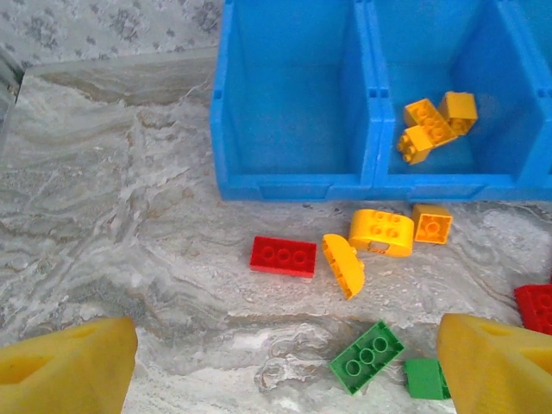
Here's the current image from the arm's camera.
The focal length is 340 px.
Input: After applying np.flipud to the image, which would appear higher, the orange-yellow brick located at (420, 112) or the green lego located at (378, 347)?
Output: the green lego
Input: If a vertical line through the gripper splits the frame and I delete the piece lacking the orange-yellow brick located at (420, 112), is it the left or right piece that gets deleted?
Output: left
